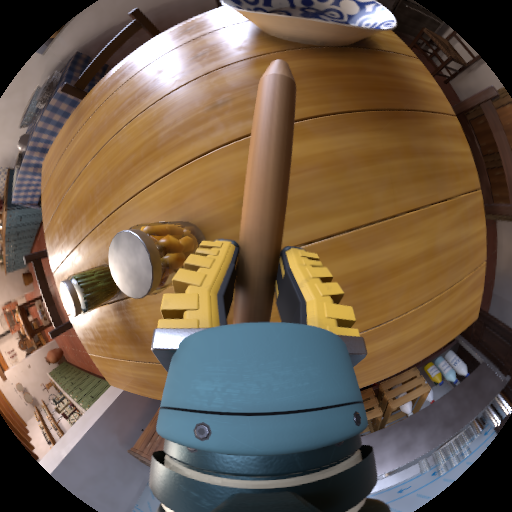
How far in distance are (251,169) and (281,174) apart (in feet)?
0.06

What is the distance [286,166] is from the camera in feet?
0.34

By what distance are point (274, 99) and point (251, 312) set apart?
14.6 cm

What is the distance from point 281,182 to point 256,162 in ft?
0.07

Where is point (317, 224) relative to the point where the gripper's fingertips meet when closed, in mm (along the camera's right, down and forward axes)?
(77, -51, 101)

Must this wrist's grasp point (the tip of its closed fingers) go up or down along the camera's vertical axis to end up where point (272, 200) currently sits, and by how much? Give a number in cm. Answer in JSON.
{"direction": "up", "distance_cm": 4.3}

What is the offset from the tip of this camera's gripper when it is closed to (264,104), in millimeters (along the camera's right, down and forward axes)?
(4, -112, -27)

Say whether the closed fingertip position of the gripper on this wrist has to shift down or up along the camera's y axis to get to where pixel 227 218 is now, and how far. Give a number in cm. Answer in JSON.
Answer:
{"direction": "up", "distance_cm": 6.0}

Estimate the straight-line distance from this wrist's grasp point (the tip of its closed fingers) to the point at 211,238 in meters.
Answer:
0.14

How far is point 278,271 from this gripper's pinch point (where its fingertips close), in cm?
1.4

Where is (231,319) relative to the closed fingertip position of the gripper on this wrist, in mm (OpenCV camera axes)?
(-39, 86, 145)

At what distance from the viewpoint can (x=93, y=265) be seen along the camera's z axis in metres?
0.30

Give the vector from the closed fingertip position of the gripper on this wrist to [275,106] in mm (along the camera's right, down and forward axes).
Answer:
(12, -108, -28)

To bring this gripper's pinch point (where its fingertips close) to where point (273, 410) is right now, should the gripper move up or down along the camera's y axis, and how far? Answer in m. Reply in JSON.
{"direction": "down", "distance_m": 0.019}

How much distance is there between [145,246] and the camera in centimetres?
13.2

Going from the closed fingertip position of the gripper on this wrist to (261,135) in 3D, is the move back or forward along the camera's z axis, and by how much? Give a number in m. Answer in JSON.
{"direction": "back", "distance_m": 0.022}

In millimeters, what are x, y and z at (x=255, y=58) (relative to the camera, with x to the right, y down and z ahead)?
(-1, -330, 172)

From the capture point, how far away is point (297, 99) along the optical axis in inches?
7.29

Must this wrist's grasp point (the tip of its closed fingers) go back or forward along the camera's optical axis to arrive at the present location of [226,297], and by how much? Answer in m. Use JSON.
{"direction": "back", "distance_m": 0.033}

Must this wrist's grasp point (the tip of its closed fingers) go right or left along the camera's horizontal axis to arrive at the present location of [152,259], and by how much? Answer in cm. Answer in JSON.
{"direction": "left", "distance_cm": 8.8}
